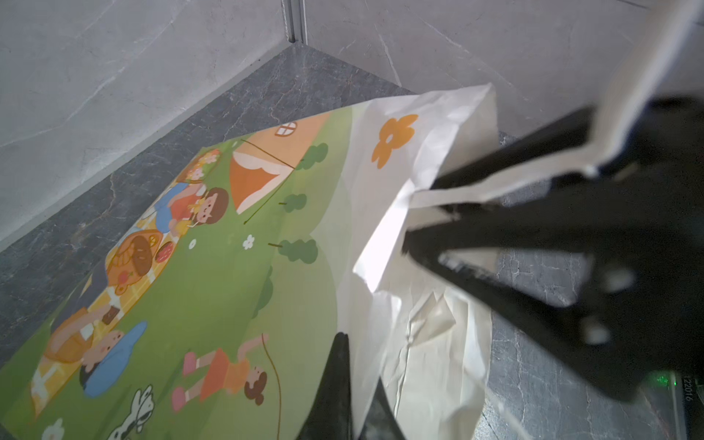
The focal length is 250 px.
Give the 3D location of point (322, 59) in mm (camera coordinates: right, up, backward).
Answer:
(-61, 288, -514)

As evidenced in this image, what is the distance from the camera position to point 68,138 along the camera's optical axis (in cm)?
31.5

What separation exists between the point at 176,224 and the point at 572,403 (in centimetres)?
40.4

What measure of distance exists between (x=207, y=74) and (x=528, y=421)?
0.632 metres

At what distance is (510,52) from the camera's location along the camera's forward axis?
1.367 ft

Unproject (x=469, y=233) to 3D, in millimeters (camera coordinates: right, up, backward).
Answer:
(43, -9, -89)

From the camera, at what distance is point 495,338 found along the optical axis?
0.273 metres

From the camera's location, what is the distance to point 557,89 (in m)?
0.418

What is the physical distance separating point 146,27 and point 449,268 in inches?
18.60

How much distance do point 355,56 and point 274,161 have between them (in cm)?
48.4

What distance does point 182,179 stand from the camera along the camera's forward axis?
218 mm

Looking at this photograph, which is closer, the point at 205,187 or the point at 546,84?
the point at 205,187

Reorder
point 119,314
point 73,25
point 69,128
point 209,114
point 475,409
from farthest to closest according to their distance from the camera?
point 209,114
point 69,128
point 73,25
point 475,409
point 119,314

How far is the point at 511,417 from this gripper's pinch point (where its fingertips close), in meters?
0.248

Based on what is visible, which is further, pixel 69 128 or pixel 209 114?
pixel 209 114

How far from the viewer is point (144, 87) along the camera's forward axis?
14.33 inches

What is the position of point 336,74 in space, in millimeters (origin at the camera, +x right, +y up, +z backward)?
(-30, 249, -493)

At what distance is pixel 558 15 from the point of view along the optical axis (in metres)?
0.358

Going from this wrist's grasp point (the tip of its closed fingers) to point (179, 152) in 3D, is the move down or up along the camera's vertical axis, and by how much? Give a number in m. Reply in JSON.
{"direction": "up", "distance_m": 0.128}

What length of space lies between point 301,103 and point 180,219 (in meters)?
0.314

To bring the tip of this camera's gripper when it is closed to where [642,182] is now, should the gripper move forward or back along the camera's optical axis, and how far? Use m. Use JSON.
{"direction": "back", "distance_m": 0.035}

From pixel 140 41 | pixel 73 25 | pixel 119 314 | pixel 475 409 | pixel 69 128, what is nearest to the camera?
pixel 119 314

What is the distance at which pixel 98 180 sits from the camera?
33.7 cm

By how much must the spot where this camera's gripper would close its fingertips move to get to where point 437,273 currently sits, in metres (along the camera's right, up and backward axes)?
(0.038, 0.024, -0.013)

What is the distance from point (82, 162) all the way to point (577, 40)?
73.1 centimetres

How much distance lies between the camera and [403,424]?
0.211 meters

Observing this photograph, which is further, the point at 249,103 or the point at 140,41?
the point at 249,103
